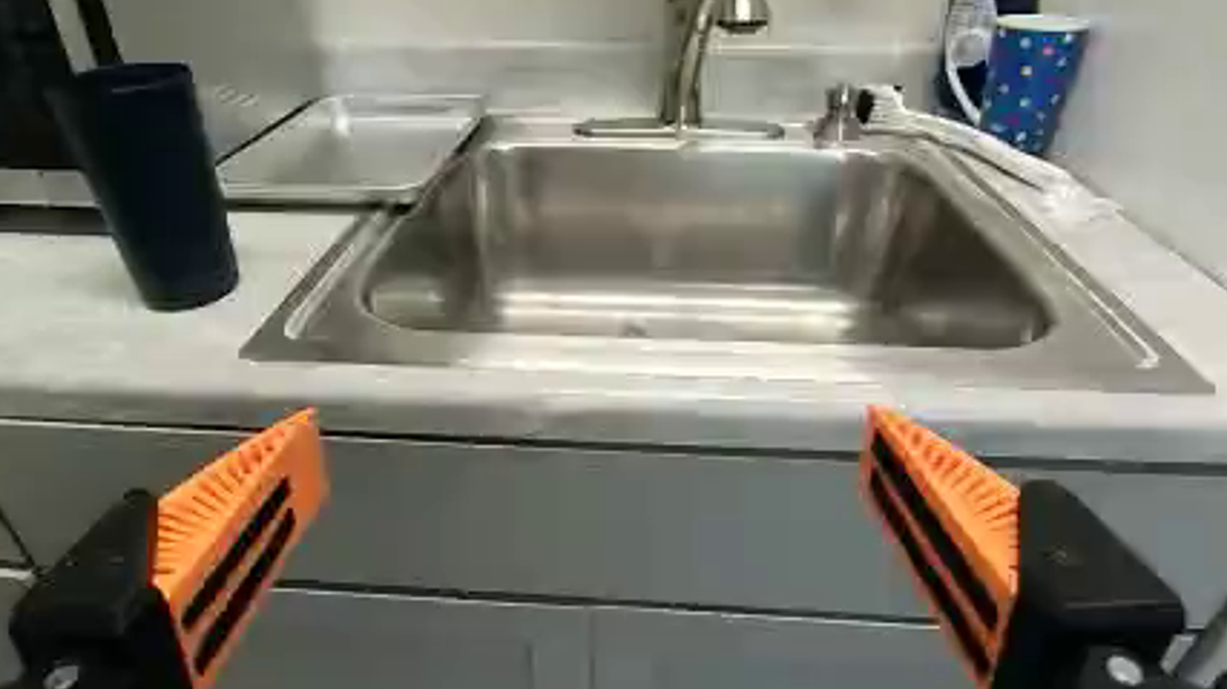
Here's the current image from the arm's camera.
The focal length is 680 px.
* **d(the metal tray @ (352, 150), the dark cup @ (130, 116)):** 34 centimeters
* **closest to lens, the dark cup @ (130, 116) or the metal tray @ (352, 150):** the dark cup
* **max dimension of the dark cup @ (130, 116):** 17 centimeters
